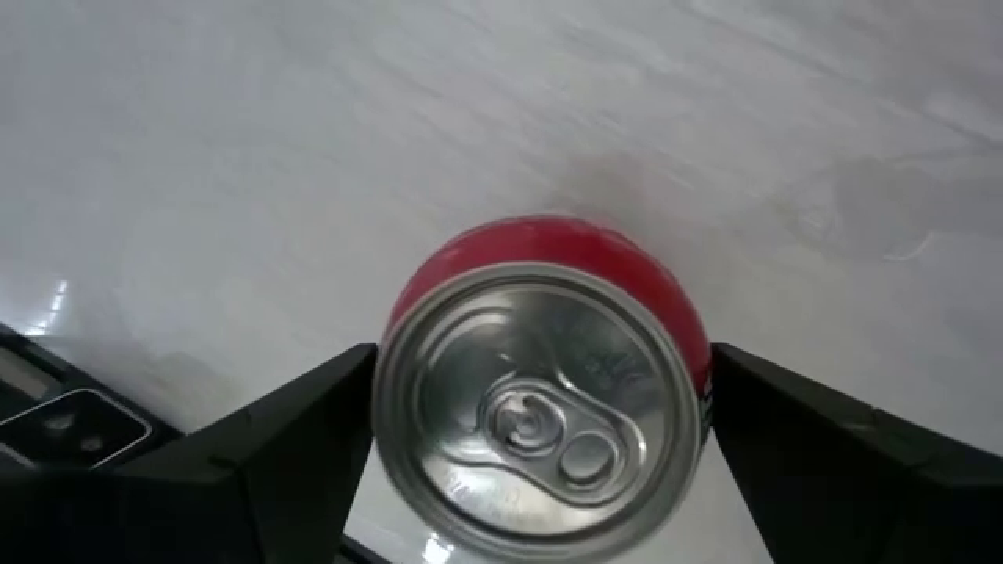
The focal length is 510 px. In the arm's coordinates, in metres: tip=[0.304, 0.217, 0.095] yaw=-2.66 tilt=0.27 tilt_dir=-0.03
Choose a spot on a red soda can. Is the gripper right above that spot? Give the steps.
Red soda can: at (539, 415)
Where the gripper would land: (545, 367)
Error right in the image ≈ 0.002 m
Error up in the image ≈ -0.001 m
Image right, in the arm's axes = (cos(yaw), sin(yaw)) = (cos(-2.66), sin(-2.66)) = (-0.886, -0.463)
Image up, in the arm's axes = (-sin(yaw), cos(yaw)) = (0.463, -0.886)
Move = error right × image right + error up × image up = 0.002 × (-0.886, -0.463) + (-0.001) × (0.463, -0.886) = (-0.002, 0.000) m
New position = tip + move = (0.304, 0.217) + (-0.002, 0.000) = (0.302, 0.217) m
Length of the move = √((-0.002)² + 0.000²) = 0.002 m
Lined up (within 0.02 m)? 0.002 < 0.02, so yes
